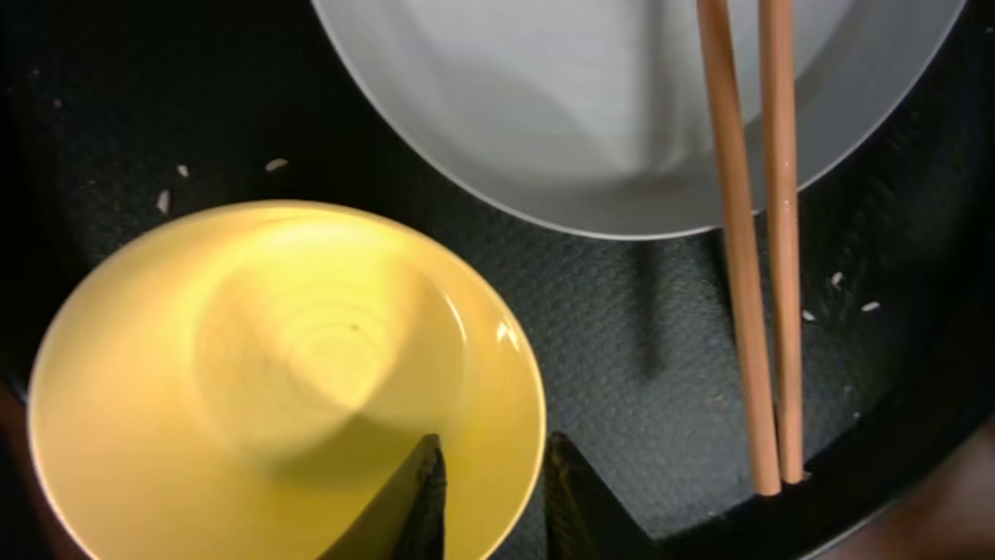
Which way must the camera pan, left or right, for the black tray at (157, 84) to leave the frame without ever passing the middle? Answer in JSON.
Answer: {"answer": "right"}
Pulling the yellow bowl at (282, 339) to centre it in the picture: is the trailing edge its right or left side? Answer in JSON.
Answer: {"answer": "left"}
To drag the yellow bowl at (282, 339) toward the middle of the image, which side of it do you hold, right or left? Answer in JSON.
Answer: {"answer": "right"}
